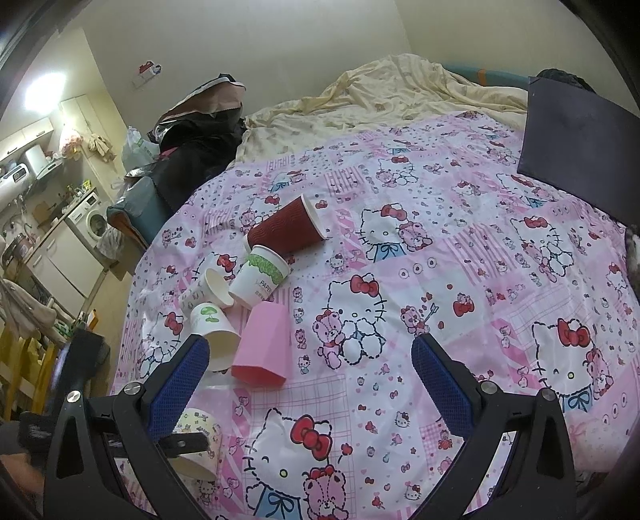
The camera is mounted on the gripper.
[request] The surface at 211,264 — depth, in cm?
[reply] 47.2 centimetres
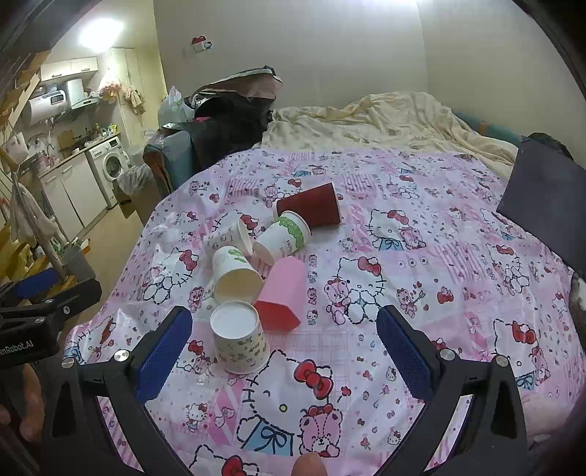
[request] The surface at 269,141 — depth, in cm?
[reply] 98.0 centimetres
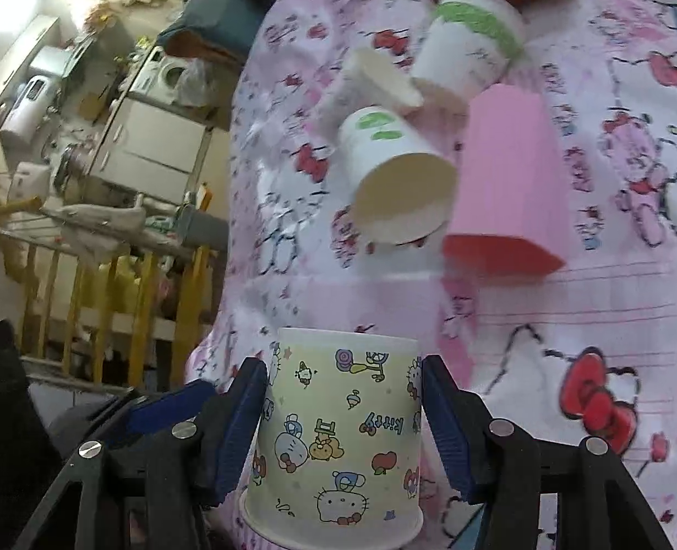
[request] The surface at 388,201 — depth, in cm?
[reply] 19.7 centimetres
